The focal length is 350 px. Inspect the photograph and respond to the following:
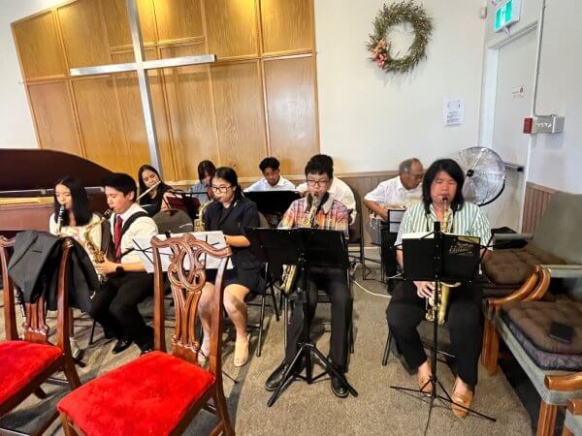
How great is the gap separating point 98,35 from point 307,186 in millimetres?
3668

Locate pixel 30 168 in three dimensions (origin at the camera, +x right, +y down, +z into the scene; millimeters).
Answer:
(-2285, -438, 3057)

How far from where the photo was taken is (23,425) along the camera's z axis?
1854 millimetres

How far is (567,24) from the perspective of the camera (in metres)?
2.30

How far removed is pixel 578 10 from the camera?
219 cm

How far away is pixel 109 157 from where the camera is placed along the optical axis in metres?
4.57

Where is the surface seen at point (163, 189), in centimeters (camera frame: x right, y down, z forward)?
(-130, -29, 356)

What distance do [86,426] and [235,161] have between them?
338cm

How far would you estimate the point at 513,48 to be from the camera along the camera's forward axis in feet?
10.2

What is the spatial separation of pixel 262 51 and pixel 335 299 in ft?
9.98

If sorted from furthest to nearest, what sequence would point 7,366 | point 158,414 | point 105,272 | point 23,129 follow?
1. point 23,129
2. point 105,272
3. point 7,366
4. point 158,414

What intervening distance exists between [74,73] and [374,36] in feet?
10.3

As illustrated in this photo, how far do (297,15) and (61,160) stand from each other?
2.77 meters

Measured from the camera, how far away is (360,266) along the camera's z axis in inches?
147

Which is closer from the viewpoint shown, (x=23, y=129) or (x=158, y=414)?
(x=158, y=414)

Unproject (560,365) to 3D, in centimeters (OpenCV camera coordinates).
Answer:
(109, 60, 141)

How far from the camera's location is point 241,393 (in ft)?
6.53

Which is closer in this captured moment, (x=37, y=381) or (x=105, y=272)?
(x=37, y=381)

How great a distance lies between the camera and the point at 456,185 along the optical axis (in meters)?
1.92

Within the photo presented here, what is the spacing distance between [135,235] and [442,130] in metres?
3.29

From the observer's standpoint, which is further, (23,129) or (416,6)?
(23,129)

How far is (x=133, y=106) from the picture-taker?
14.3 ft

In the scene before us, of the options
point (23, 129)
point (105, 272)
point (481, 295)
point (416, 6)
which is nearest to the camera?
point (481, 295)
